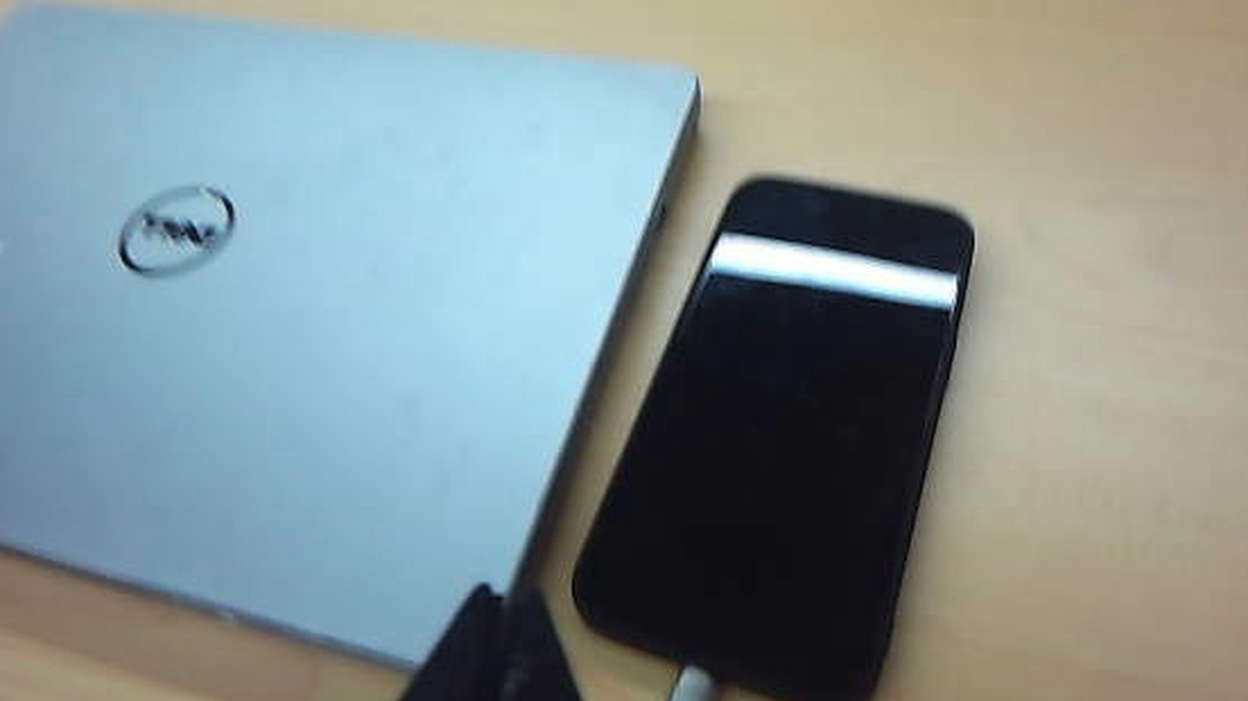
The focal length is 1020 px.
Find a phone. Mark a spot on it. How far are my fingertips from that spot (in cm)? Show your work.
Where the fingertips would meet: at (511, 632), depth ≈ 9.6 cm
Phone: at (742, 557), depth ≈ 26.5 cm
Forward = object depth − fingertip depth = 26.5 − 9.6 = 16.9 cm
Right of the fingertips ≈ 4.4 cm
Down from the fingertips ≈ 4.7 cm
Straight-line distance = √(forward² + right² + down²) = √(16.9² + 4.4² + 4.7²) = 18.1 cm
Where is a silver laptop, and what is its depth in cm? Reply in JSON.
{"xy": [261, 369], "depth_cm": 31.4}
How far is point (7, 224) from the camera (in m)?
0.371
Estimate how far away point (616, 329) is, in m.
0.318
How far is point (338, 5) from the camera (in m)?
0.479
